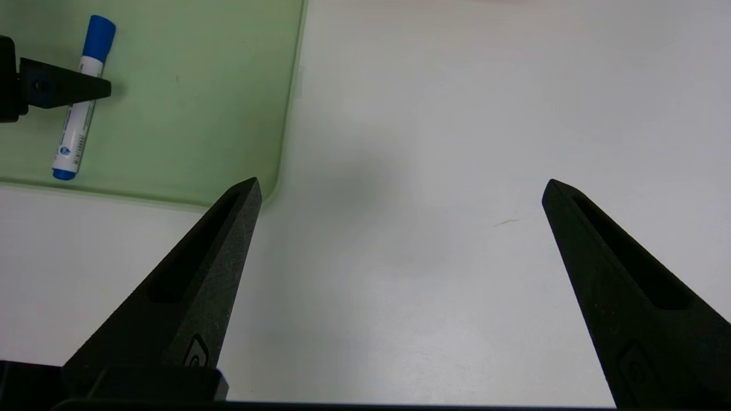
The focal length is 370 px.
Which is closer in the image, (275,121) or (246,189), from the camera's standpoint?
(246,189)

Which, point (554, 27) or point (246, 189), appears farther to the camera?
point (554, 27)

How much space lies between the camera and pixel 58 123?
32.4 cm

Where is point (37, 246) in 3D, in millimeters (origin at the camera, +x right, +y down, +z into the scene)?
(-283, 33, 314)

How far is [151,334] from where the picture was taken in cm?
6.5

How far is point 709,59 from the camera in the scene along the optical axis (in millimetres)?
347

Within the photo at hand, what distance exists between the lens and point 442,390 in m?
0.309

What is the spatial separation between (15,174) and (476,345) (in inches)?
16.64

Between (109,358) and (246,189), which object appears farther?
(246,189)

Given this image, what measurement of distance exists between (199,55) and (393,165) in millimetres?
202

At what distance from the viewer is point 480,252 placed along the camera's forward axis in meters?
0.322

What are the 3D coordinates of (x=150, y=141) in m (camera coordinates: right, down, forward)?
(-0.192, -0.059, 0.324)

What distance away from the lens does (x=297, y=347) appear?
0.310 m

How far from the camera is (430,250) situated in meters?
0.321

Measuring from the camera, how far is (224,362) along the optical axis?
308 mm

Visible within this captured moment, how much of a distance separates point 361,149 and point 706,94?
0.326 metres

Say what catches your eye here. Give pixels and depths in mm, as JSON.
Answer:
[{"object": "tray", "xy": [199, 85], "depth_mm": 331}]

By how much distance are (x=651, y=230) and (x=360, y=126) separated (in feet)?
0.905
